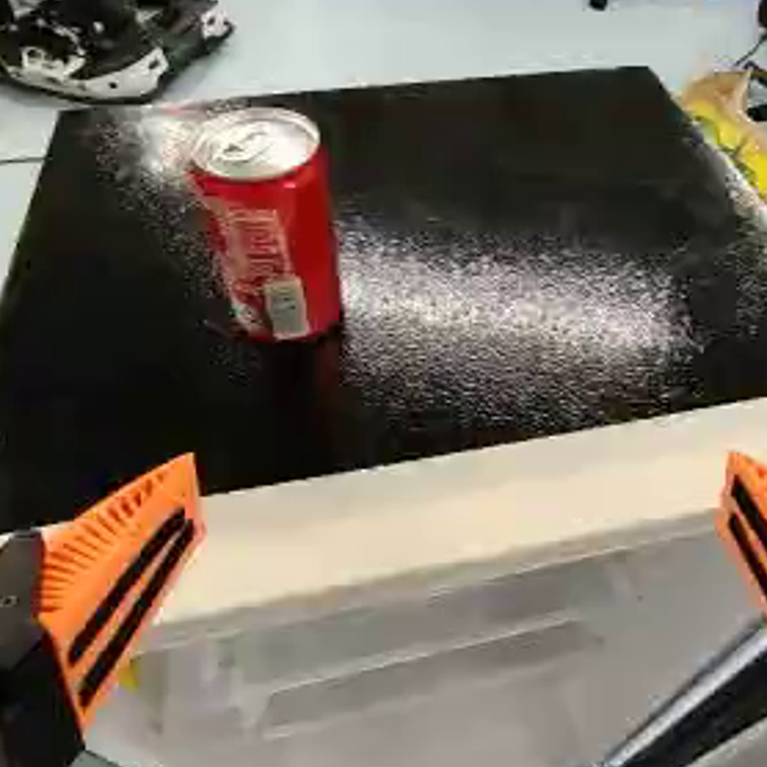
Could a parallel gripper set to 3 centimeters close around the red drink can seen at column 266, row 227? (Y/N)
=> N.
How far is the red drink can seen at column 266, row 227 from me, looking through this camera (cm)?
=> 28.3 centimeters.
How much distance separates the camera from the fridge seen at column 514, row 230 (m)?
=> 0.408 meters.
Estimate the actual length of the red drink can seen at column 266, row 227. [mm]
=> 112 millimeters.
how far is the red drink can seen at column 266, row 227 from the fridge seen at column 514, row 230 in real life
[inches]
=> 6.8 inches.
